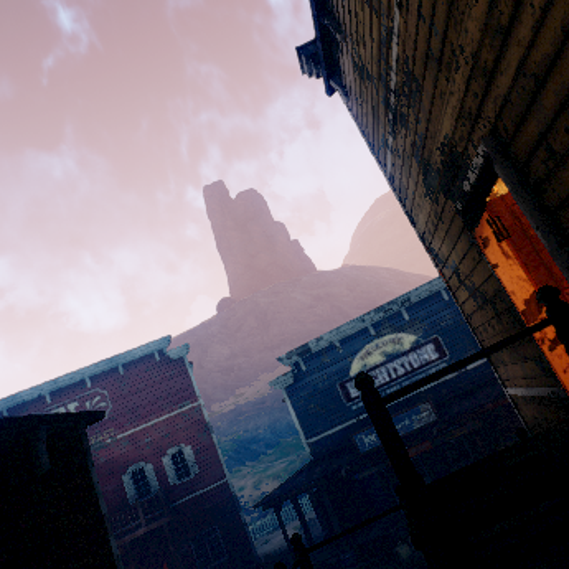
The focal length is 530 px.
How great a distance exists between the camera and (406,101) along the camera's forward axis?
241 inches

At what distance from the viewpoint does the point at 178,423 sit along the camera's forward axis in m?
28.3

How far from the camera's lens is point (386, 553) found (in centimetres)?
2144

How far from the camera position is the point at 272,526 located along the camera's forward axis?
1642 inches

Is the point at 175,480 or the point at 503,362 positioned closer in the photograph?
the point at 503,362

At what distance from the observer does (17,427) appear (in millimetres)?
5872

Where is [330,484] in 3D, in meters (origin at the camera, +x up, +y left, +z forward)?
(-8.39, -2.00, 23.66)

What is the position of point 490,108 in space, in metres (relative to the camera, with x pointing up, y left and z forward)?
(1.44, -1.67, 4.11)

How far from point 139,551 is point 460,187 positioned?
26.1m

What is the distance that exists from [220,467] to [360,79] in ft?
78.8

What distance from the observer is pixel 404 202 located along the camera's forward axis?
896 cm

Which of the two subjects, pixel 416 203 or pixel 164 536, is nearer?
pixel 416 203

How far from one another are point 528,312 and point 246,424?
6331cm

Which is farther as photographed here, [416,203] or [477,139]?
[416,203]

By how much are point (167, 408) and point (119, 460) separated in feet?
10.7

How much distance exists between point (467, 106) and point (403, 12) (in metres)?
1.20

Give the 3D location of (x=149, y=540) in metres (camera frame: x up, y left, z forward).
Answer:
(-11.88, 6.34, 26.58)

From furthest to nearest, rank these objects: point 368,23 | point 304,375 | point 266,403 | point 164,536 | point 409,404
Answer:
point 266,403
point 164,536
point 304,375
point 409,404
point 368,23

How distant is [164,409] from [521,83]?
2731 cm

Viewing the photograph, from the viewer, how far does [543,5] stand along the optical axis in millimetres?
2823

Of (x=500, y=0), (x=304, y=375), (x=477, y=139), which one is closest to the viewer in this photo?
(x=500, y=0)

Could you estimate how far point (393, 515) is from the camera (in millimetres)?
23470

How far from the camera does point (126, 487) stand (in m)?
27.1
